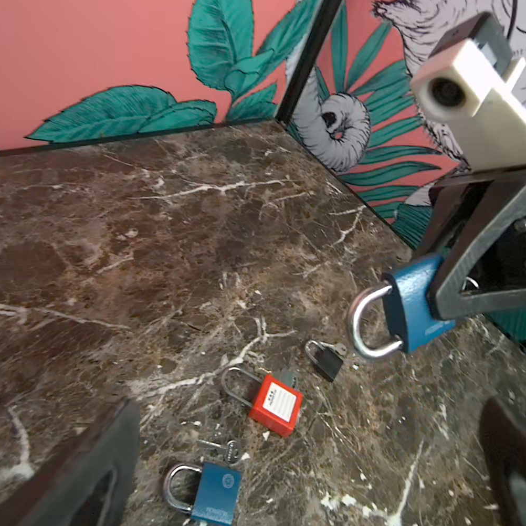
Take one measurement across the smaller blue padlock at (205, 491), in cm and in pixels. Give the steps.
True span ~ 6.3 cm
Endpoints: (164, 481), (237, 499)
Span in pixels = sqrt((237 - 164)**2 + (499 - 481)**2) = 75 px
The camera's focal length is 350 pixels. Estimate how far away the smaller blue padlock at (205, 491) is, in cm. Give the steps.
Distance = focal length * true span / span in pixels = 350 * 6.3 / 75 = 29.4 cm
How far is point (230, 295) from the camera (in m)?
0.45
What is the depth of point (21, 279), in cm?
35.9
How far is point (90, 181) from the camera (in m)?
0.48
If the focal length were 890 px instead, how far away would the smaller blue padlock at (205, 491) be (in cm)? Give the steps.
Distance = focal length * true span / span in pixels = 890 * 6.3 / 75 = 74.8 cm
